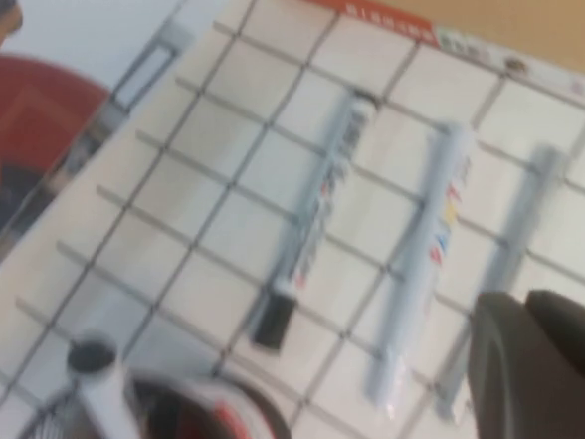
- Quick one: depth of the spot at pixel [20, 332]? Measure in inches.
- I'd estimate 13.3 inches.
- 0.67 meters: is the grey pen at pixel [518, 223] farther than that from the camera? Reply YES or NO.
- NO
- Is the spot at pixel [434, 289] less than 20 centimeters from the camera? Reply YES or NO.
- NO
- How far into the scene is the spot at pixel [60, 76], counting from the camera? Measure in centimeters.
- Estimated at 32.1 centimeters.
